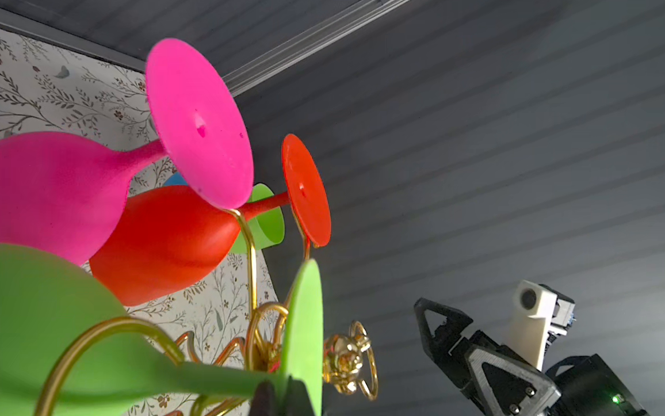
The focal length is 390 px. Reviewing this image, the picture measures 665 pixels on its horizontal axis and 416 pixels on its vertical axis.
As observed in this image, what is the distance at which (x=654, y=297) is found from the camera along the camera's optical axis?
0.727 meters

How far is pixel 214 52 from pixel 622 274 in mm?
821

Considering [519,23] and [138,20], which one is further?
[519,23]

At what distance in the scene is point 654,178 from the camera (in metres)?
0.712

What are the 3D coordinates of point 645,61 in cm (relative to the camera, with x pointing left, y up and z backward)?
(-50.4, 22.9, -70.1)

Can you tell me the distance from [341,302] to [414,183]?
0.285m

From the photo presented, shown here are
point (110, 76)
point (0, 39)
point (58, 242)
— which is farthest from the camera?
point (110, 76)

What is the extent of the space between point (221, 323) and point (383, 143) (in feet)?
1.496

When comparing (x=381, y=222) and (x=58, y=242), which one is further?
(x=381, y=222)

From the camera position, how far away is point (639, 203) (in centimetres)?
72.1

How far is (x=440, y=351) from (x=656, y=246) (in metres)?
0.468

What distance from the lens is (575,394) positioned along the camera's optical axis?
1.546ft

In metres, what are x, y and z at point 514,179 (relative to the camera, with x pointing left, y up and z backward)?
(-0.325, 0.052, -0.763)

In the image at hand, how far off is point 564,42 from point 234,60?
0.623 metres

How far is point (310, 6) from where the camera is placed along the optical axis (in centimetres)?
72.1

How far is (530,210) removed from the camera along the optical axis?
76.0cm

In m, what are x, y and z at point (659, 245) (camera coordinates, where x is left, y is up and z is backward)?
(-0.524, -0.054, -0.720)

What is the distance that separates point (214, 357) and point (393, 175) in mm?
468

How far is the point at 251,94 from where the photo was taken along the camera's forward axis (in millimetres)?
885

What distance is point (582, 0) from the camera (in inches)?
28.17

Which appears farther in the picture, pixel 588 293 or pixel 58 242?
pixel 588 293

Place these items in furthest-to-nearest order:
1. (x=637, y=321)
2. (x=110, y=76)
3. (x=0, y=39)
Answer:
1. (x=637, y=321)
2. (x=110, y=76)
3. (x=0, y=39)

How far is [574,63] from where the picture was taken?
0.725m
